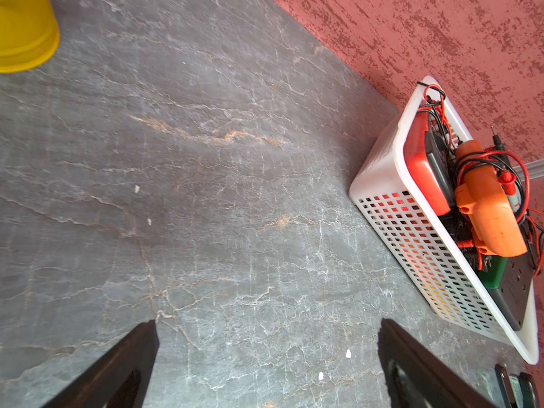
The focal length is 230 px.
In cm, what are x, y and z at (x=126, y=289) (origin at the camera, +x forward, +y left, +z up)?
(17.6, 11.4, -6.2)

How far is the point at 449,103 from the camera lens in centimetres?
39.7

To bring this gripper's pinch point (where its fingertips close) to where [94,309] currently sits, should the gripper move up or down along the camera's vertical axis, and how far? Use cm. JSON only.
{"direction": "down", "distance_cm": 2.1}

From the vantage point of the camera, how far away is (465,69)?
1.553 ft

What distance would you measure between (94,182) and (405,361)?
0.225 m

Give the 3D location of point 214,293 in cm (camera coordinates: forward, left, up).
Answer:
(21.2, 5.4, -7.8)

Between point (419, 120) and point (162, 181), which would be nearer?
point (162, 181)

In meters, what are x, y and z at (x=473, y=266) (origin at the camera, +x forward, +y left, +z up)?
(0.306, -0.261, -0.076)

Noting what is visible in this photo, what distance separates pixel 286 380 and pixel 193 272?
0.138m

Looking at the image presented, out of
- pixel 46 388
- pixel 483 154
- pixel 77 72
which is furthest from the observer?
pixel 483 154

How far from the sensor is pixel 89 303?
161mm

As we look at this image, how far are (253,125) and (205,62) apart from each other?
0.089 meters

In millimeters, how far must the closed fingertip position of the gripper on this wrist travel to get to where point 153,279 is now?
133

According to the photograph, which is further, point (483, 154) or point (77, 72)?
point (483, 154)

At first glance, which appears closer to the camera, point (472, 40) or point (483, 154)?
point (483, 154)

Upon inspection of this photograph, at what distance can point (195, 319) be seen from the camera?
0.197 meters

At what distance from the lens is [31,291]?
0.482ft

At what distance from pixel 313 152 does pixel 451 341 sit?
0.397 meters

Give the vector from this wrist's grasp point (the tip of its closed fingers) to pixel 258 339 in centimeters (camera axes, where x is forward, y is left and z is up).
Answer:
(12.9, 1.1, -7.4)

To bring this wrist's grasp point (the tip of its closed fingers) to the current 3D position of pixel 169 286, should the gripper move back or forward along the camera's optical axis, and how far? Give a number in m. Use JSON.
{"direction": "forward", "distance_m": 0.097}

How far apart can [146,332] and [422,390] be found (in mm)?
96

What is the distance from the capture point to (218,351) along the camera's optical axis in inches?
7.92

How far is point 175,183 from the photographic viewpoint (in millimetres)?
217

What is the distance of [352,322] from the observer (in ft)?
0.971

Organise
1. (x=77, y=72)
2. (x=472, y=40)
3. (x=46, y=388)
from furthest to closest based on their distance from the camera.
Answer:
1. (x=472, y=40)
2. (x=77, y=72)
3. (x=46, y=388)

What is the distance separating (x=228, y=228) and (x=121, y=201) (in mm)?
97

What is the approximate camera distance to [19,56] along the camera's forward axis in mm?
163
